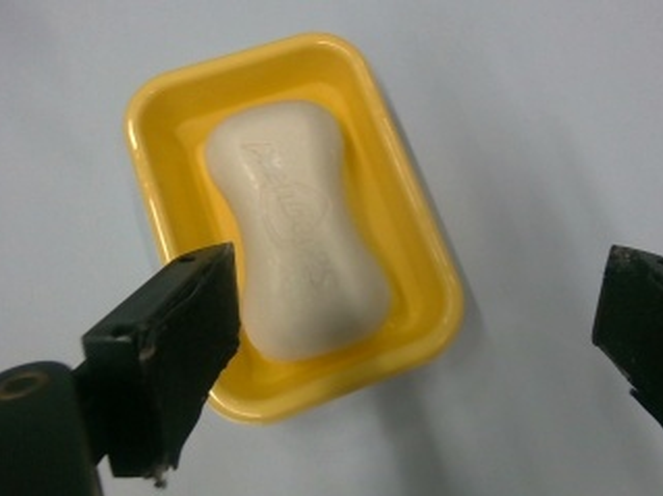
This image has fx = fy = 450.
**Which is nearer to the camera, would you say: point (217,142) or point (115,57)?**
Comparing point (217,142) and point (115,57), the smaller distance from the camera belongs to point (217,142).

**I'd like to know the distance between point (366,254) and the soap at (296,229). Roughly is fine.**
A straight line from point (366,254) to the soap at (296,229) would be 25 mm long.

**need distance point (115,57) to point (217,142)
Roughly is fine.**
As the crow flies, point (115,57) to point (217,142) is 91 mm.

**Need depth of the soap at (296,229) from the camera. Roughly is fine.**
The distance from the camera to the soap at (296,229) comes out to 150 mm.

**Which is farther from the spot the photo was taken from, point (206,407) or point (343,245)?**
Of point (206,407) and point (343,245), the more remote from the camera is point (206,407).

